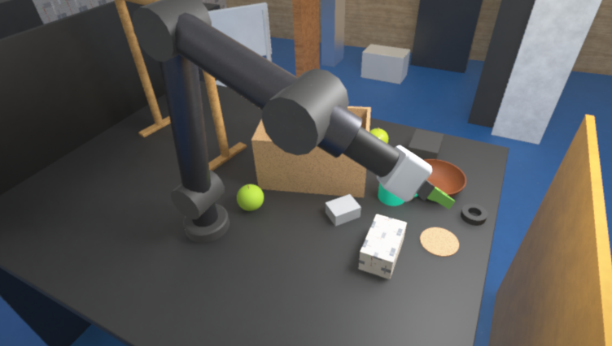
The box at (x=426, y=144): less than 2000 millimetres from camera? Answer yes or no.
yes
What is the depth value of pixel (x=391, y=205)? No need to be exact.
about 1018 millimetres
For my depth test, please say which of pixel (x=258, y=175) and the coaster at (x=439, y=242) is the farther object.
pixel (x=258, y=175)
